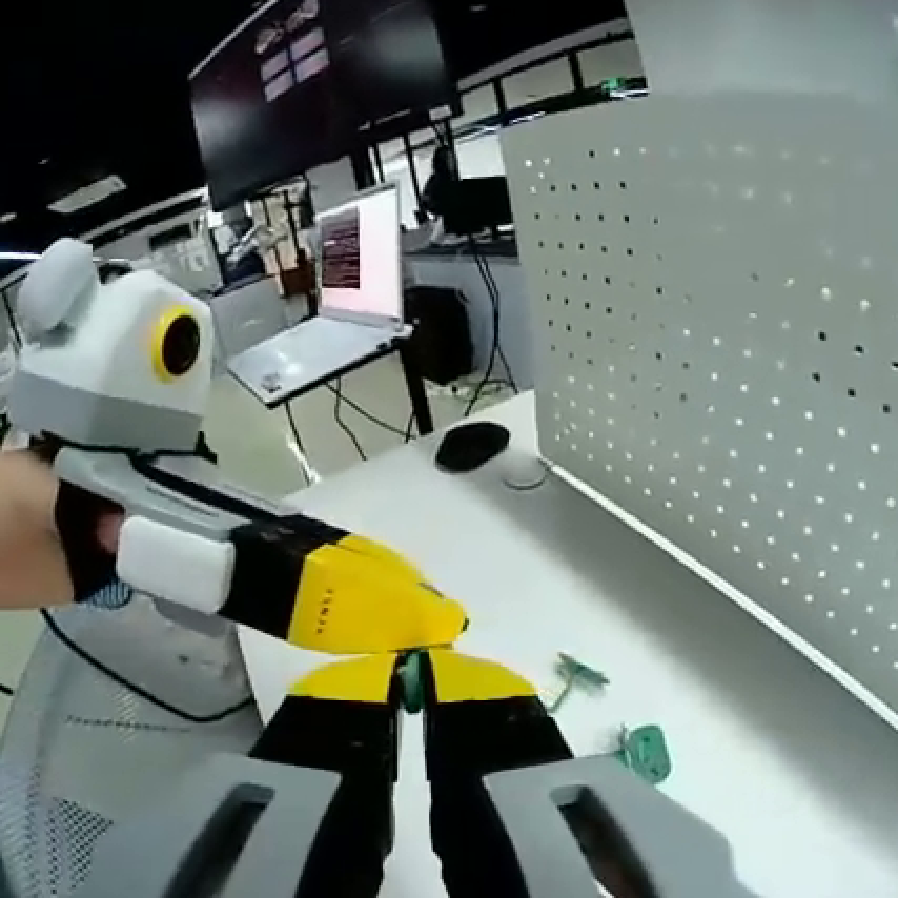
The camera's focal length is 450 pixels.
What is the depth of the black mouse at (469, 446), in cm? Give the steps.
Real size ≈ 8.9 cm
Edges: (438, 446), (507, 446)
Apparent size = 507 - 438 = 69 px
Distance from the camera = focal length · real size / apparent size = 450 · 8.9 / 69 = 58.0 cm
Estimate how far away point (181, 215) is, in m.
4.990
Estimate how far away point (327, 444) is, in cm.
234.2
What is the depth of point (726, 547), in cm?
28.4
